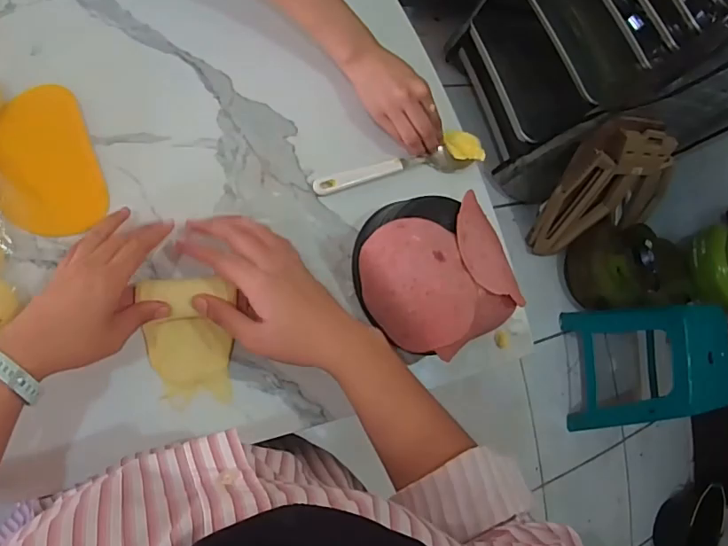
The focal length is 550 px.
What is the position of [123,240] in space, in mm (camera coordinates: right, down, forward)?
(-177, -27, 381)

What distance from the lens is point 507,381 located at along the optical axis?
1524 millimetres

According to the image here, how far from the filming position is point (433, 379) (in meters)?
1.451

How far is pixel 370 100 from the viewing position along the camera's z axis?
515 millimetres

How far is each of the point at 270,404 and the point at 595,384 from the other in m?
1.467

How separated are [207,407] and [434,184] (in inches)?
11.89

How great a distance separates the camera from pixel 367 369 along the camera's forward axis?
39.5 centimetres

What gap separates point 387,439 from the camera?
39.3 cm

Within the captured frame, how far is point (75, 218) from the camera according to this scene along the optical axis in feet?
1.347

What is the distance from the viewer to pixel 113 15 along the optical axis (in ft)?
1.557

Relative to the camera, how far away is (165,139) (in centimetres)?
45.9

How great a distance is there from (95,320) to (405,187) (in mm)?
313

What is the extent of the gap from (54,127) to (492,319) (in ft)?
1.354

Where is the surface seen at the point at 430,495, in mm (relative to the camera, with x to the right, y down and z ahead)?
(55, 151, 367)

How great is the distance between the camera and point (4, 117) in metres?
0.402

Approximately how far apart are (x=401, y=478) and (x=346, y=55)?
0.382 metres

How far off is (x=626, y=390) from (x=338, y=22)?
165.4cm

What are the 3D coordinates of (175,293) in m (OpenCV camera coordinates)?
(-0.148, 0.015, 0.414)
